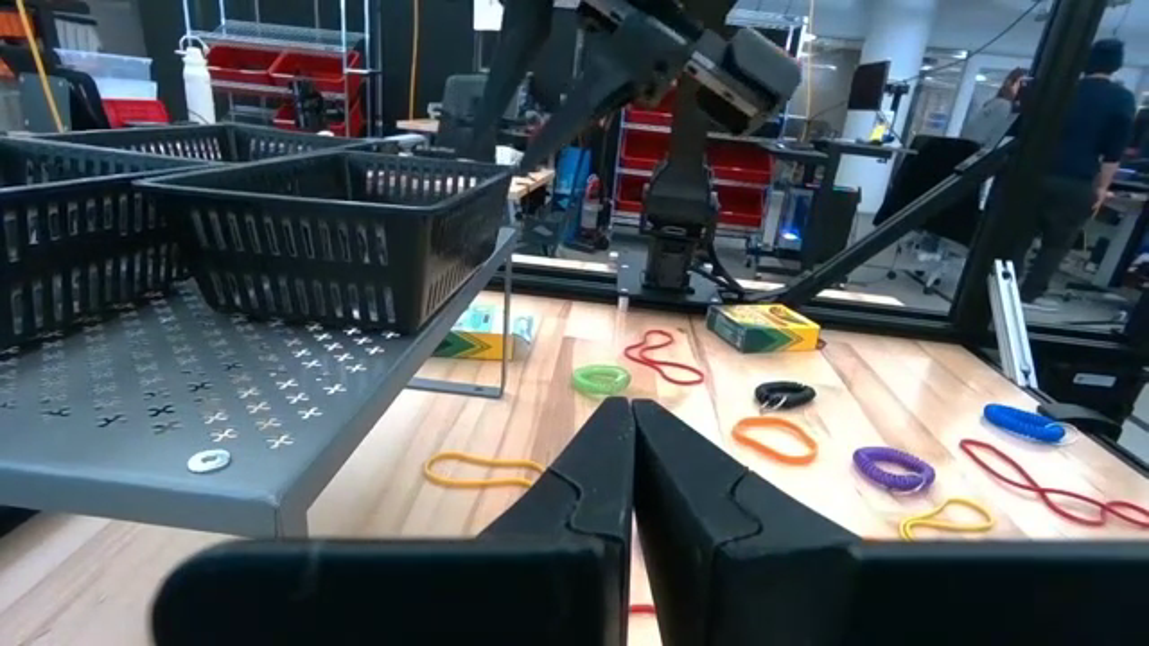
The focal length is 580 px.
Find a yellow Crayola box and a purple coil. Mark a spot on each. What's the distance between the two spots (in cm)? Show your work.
Yellow Crayola box: pixel (760, 329), depth ≈ 60.6 cm
Purple coil: pixel (903, 483), depth ≈ 39.9 cm
Gap across the image ≈ 11.2 cm
Depth gap = 60.6 - 39.9 = 20.7 cm
Straight-line distance = sqrt(gap across the image^2 + depth gap^2) = sqrt(11.2^2 + 20.7^2) = 23.5 cm
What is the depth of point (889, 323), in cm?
70.1
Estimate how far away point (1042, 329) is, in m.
0.706
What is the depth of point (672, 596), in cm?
7.7
